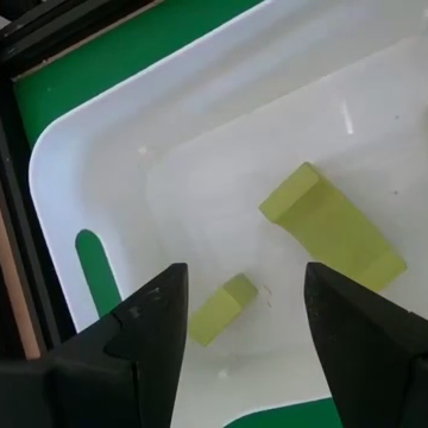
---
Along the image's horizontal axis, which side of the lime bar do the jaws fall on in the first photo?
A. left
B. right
A
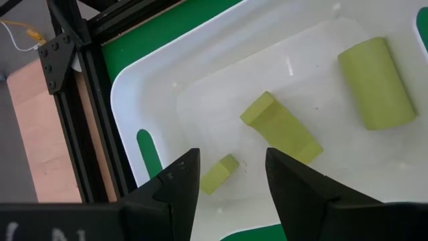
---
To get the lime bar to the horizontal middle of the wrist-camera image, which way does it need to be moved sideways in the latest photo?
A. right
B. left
B
